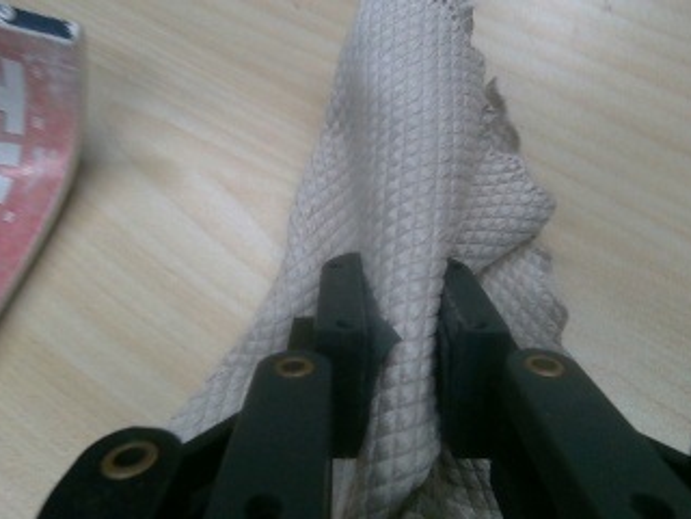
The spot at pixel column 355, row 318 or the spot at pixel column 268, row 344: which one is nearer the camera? The spot at pixel column 355, row 318 is closest.
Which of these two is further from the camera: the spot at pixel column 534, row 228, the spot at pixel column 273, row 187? Looks like the spot at pixel column 273, row 187.
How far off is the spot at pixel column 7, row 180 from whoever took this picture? Roughly 5.3 in.
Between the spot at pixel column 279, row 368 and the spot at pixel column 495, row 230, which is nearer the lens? Closer: the spot at pixel column 279, row 368
